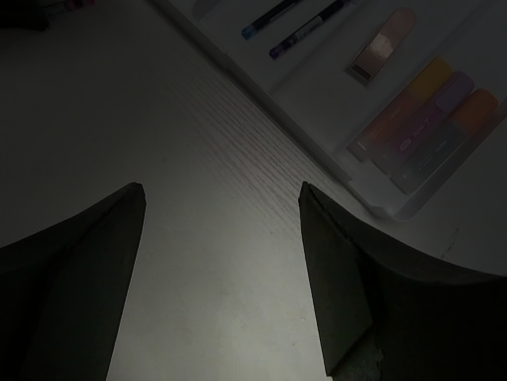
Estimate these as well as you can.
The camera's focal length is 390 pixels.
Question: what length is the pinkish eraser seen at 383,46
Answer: About 0.070 meters.

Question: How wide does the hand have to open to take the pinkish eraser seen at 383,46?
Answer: Close to 0.021 meters.

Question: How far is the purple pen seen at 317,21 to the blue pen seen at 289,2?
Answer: It's about 0.033 meters.

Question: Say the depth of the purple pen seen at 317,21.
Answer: It's about 0.367 meters away.

